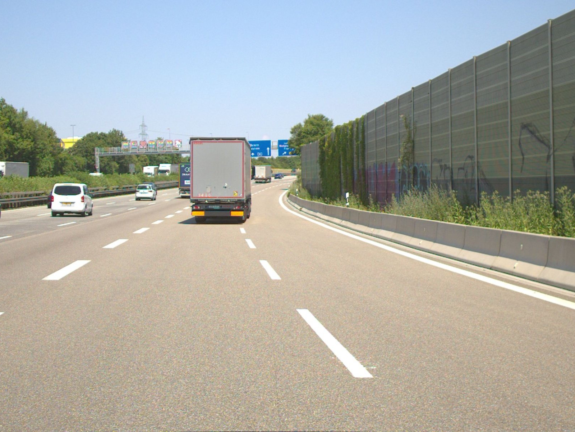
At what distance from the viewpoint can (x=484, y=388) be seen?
385 inches

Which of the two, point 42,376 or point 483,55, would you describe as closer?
point 42,376

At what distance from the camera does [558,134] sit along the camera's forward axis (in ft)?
94.8

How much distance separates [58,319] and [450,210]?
22636mm

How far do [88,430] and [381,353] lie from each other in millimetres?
4612

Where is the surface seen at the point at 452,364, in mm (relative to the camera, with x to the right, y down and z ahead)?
(1510, 1342, 11262)

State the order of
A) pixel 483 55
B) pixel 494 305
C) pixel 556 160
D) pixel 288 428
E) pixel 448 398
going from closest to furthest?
pixel 288 428 < pixel 448 398 < pixel 494 305 < pixel 556 160 < pixel 483 55

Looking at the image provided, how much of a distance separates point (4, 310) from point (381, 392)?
7618mm

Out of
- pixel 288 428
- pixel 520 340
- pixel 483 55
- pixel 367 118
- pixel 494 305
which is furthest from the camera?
pixel 367 118

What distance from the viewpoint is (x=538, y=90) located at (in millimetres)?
30590

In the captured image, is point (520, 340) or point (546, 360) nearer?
point (546, 360)

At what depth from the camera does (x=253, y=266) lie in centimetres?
2541

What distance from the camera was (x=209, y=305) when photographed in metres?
16.8

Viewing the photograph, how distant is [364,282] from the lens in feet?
69.4

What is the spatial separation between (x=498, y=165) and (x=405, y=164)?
18790mm

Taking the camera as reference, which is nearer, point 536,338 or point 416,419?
point 416,419

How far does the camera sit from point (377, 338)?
13.1 meters

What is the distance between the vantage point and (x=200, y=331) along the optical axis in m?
13.7

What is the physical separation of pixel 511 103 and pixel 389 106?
2592cm

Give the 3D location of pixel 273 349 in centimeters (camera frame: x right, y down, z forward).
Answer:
(-14, 131, 1216)

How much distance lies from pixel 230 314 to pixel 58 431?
7.83m

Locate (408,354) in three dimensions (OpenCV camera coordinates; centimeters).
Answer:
(117, 132, 1193)

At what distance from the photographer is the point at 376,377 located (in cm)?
1039
